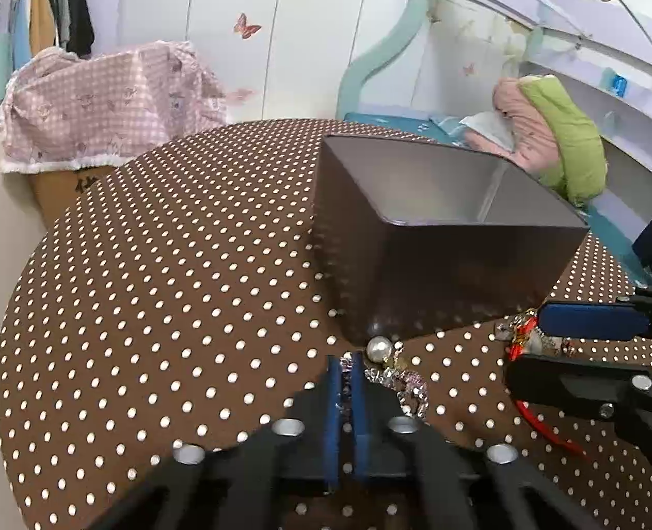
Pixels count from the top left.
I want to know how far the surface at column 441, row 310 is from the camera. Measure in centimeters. Estimated at 14 cm.
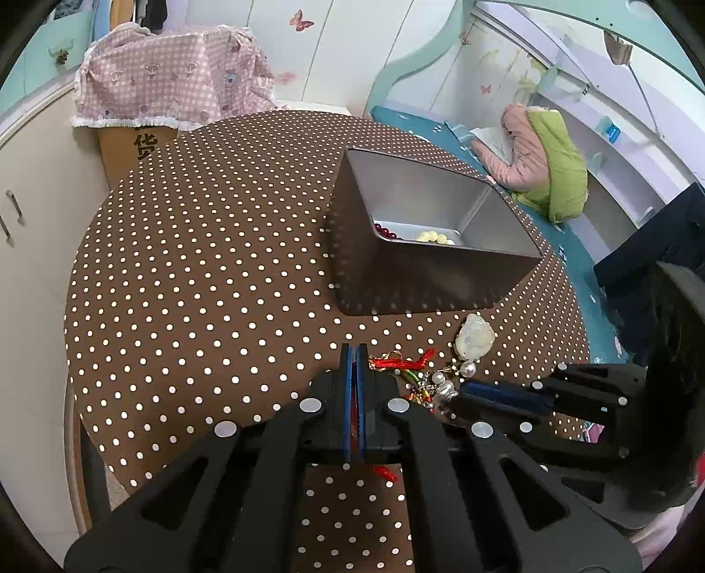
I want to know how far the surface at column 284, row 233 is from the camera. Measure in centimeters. Estimated at 20 cm.
